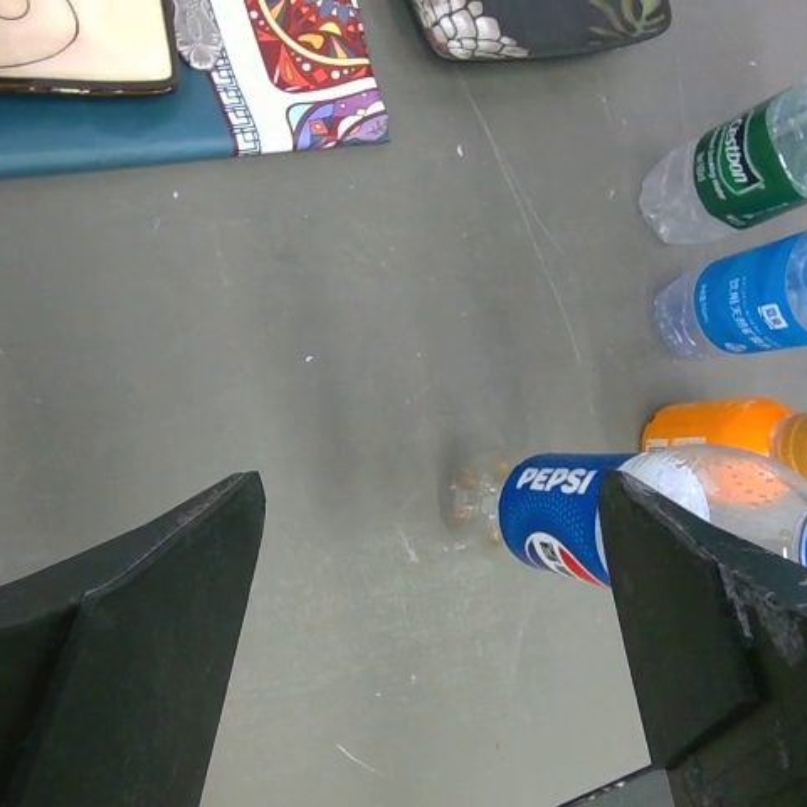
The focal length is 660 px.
<question>How far is the green label seen at [769, 155] from the end effector fingertips?</question>
<answer>Roughly 31.3 cm.</answer>
